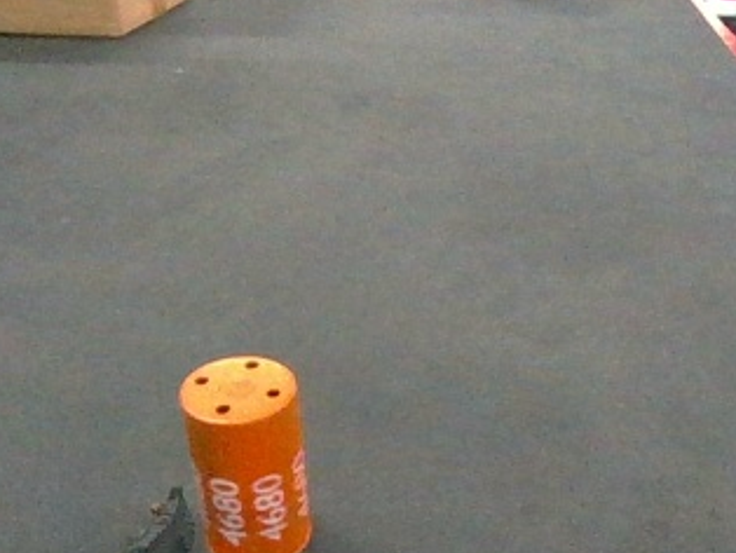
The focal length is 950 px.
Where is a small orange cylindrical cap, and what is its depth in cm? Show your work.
Pixel: (242, 415)
Opposite edges: (197, 469), (304, 457)
Span in pixels = √((304 − 197)² + (469 − 457)²) = 108 px
Physical span ≈ 4.1 cm
Distance from the camera = focal length × physical span ÷ span in pixels = 950 × 4.1 ÷ 108 = 36.1 cm
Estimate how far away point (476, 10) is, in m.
1.333
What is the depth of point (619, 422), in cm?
49.0
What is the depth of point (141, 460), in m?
0.452
